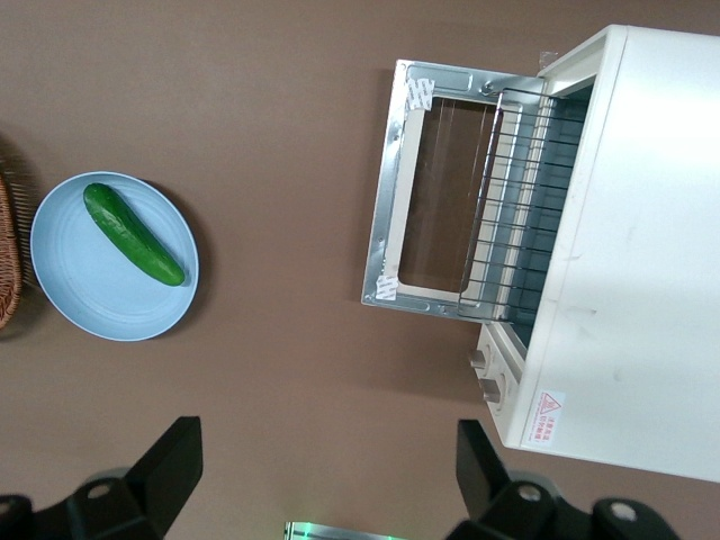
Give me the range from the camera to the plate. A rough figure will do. approx. 589 mm
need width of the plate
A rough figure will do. approx. 227 mm
